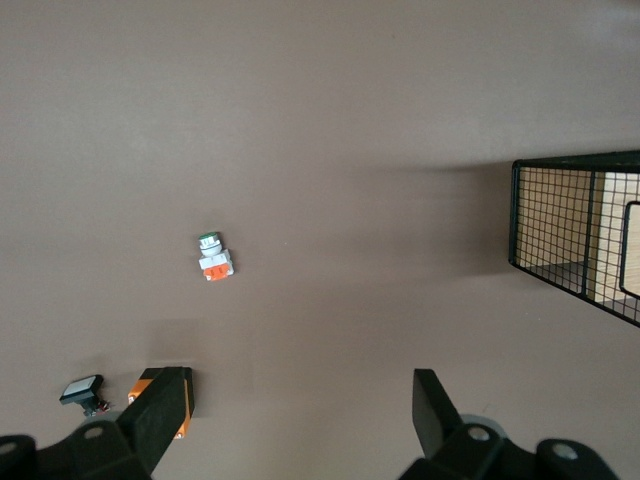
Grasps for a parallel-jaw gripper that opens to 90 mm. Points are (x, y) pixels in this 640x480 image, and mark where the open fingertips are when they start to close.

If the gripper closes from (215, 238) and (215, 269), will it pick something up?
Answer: No

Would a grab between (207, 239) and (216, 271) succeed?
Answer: No

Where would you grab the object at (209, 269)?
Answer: [[196, 261], [235, 247]]

